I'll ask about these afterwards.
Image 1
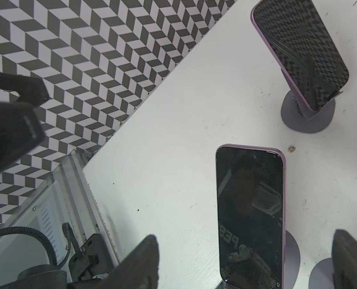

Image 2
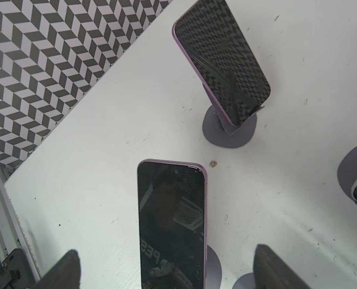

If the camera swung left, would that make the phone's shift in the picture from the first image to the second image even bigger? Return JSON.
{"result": "no"}
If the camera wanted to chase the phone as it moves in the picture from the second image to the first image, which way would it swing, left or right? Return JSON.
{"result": "right"}
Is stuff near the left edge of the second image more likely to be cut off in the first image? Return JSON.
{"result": "no"}
